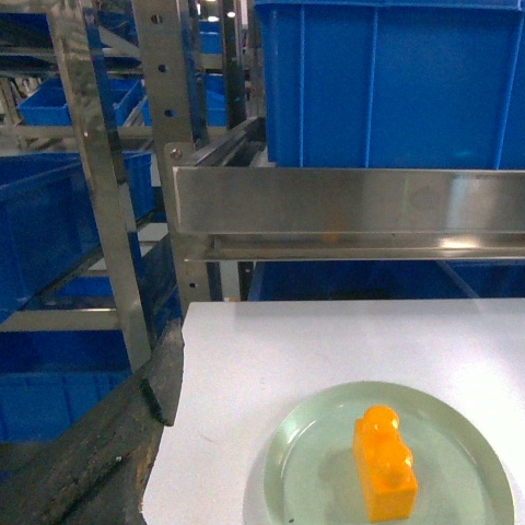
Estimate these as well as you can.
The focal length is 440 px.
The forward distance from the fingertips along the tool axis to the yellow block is 0.12 m.
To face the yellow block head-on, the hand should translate 0.04 m right and 0.19 m down.
